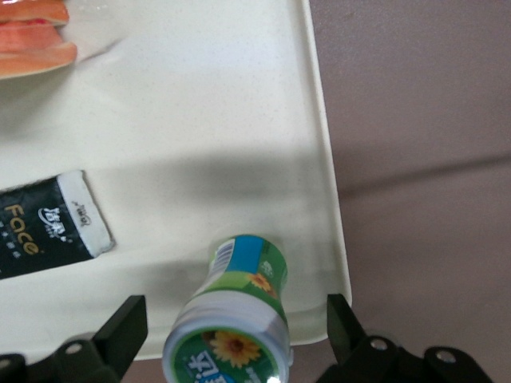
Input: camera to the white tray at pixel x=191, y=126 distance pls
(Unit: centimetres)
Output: 18.2 cm.
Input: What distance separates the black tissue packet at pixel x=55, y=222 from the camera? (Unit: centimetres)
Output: 17.7 cm.
